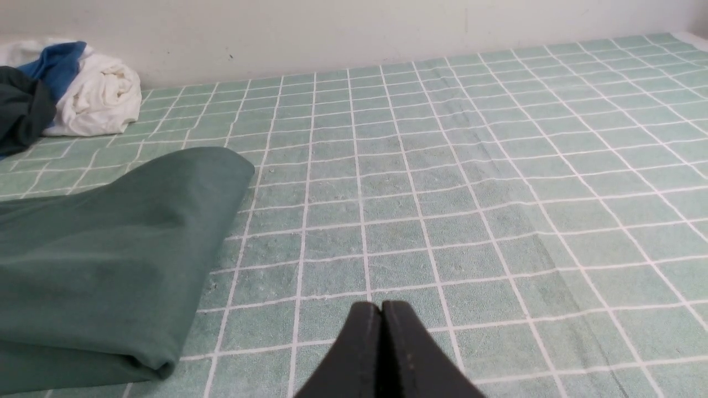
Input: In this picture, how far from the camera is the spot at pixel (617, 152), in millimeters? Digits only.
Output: 476
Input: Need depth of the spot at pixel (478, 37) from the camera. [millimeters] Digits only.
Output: 749
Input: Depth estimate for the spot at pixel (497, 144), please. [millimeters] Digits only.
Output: 510
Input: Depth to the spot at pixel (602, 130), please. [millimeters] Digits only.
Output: 516
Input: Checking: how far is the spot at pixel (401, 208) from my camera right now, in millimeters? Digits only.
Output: 430
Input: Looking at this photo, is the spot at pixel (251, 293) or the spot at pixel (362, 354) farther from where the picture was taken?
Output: spot at pixel (251, 293)
